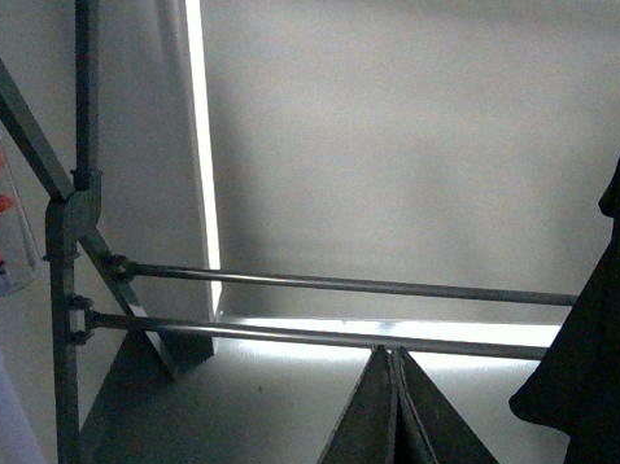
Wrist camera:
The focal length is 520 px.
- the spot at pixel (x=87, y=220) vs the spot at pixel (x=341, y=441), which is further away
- The farther one is the spot at pixel (x=87, y=220).
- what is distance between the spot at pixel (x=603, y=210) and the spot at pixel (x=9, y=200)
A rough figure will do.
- About 0.75 meters.
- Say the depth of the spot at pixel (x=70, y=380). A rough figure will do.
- It's roughly 1.01 meters from the lens.
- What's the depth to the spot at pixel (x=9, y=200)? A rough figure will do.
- The depth is 0.55 meters.
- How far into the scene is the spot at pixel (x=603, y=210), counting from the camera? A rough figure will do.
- The depth is 0.72 meters.
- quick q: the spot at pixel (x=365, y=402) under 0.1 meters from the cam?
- Yep.
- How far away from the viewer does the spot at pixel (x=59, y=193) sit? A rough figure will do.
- It's 0.87 meters away.
